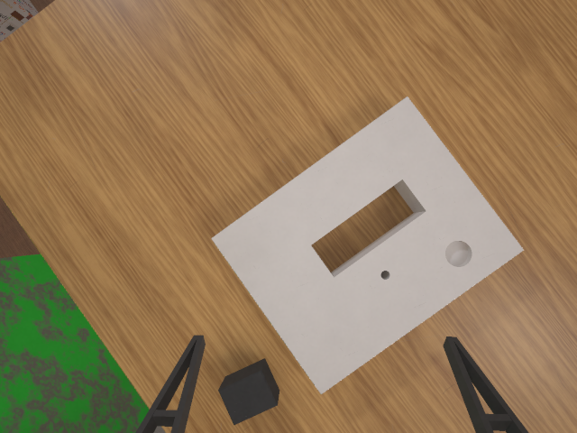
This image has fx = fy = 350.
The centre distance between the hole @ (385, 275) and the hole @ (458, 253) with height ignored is 2.1 in.
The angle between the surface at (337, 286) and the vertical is 90 deg.
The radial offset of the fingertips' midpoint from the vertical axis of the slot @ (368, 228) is 2.3 in.
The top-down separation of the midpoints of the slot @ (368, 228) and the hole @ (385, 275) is 1.4 in.
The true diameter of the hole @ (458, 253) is 0.7 in.
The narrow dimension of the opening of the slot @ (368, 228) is 1.1 in.
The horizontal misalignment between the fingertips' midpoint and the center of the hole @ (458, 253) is 4.1 in.
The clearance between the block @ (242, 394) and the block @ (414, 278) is 1.0 in.
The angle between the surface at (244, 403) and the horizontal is 0 deg.
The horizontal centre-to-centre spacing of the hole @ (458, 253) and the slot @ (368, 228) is 2.6 in.
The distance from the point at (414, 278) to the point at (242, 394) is 5.9 in.
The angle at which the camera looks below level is 87 deg.
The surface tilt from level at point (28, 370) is 90 deg.
